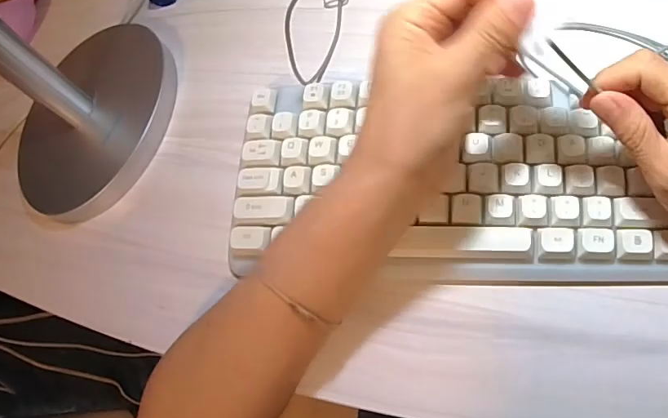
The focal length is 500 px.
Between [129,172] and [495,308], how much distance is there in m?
0.28

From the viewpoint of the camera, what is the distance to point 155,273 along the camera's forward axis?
1.134ft

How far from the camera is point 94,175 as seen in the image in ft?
1.23

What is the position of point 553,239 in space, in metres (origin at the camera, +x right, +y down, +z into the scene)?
(0.117, 0.016, 0.251)

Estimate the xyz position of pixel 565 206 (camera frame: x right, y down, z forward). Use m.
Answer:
(0.127, -0.002, 0.255)

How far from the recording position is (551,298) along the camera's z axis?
26.1 cm

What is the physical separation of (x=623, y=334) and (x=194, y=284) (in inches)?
10.90

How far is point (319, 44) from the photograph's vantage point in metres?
0.36

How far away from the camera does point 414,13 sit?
21.3 centimetres

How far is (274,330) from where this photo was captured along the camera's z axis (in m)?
0.24

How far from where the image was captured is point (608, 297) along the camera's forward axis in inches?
9.88

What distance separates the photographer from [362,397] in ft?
0.90

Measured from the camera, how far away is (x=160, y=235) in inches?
13.94

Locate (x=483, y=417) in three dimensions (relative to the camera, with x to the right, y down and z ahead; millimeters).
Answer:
(79, 116, 252)
